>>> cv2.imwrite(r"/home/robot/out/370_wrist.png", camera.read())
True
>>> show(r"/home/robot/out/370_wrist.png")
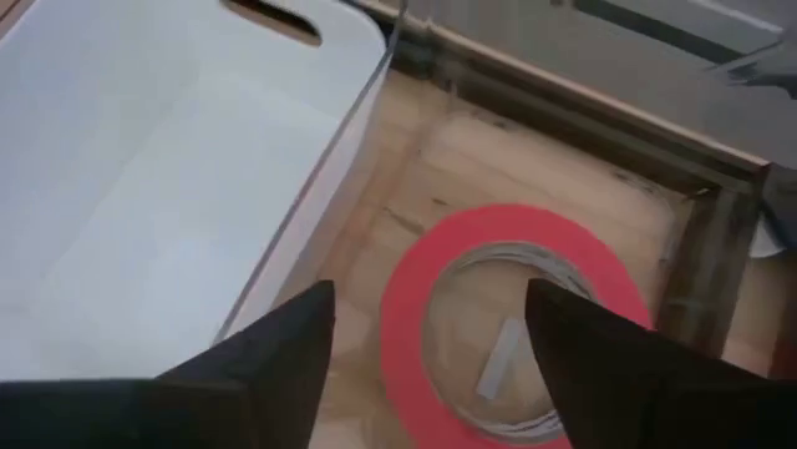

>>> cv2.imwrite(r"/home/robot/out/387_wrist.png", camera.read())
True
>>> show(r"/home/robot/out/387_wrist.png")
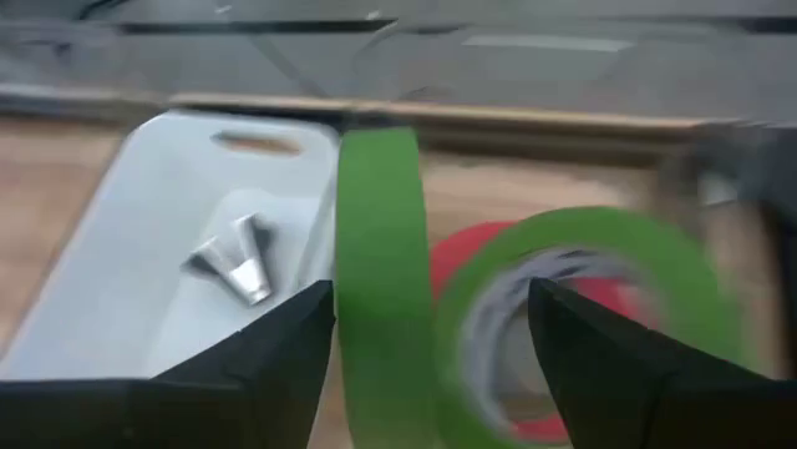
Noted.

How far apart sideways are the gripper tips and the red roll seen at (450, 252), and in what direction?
0.018 m to the right

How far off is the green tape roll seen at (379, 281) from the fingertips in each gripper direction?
0.014 m to the left, then 0.009 m up, then 0.009 m back

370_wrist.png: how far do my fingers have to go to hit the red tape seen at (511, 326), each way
0.044 m to the right, then 0.056 m down, then 0.068 m forward

